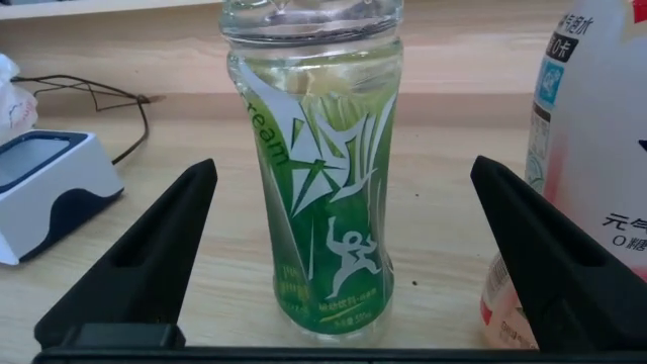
Query: Distance from camera to the spot at pixel (170,116): does it exceed 30 centimetres?
Result: yes
Query: Depth check: which is nearer the camera, the spot at pixel (329,224) or the spot at pixel (211,50)? Tell me briefly.
Result: The spot at pixel (329,224), by the look of it.
Query: Depth of the spot at pixel (455,316) from the viewer? Tell me briefly.
Result: I'd say 19.7 centimetres.
